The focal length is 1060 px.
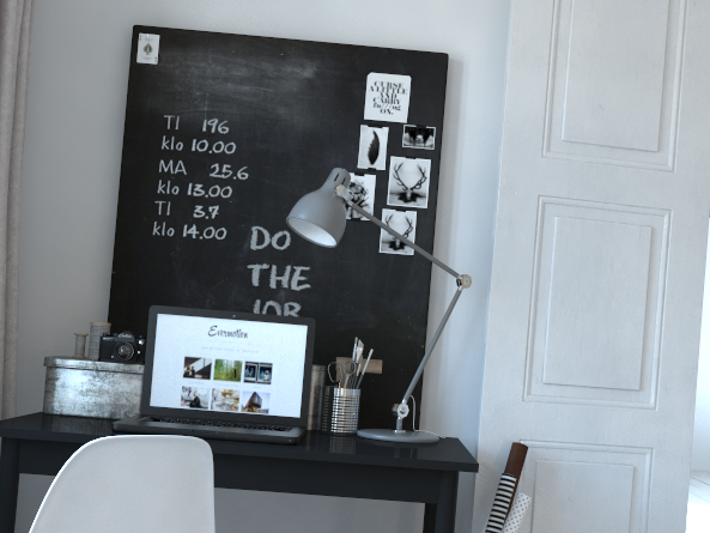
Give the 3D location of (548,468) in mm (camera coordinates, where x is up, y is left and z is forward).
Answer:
(-594, -569, 3061)

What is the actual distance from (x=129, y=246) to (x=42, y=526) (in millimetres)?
1417

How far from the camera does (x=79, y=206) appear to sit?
3.29m

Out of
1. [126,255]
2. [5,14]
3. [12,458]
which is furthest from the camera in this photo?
[126,255]

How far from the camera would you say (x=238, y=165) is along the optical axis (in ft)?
10.6

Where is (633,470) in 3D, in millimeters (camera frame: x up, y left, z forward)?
(-608, -834, 3104)

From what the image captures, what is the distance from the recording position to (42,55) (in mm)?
3323

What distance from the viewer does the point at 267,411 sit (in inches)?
112

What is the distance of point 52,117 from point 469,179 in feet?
4.20

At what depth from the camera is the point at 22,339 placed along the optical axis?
326 cm

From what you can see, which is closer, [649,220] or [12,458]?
[12,458]

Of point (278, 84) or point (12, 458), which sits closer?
point (12, 458)

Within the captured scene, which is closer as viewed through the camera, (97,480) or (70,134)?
(97,480)

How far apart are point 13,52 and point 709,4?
2032 millimetres

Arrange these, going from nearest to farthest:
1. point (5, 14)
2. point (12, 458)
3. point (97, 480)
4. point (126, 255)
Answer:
point (97, 480), point (12, 458), point (5, 14), point (126, 255)

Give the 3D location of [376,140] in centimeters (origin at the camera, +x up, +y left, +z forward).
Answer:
(38, -7, 323)

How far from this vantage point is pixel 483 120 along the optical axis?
3282 millimetres

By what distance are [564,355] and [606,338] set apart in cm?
14

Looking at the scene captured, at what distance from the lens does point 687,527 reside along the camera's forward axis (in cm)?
651

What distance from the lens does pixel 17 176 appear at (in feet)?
10.3

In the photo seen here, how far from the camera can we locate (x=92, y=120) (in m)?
3.31

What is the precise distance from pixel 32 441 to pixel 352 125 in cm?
133

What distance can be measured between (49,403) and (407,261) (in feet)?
3.58
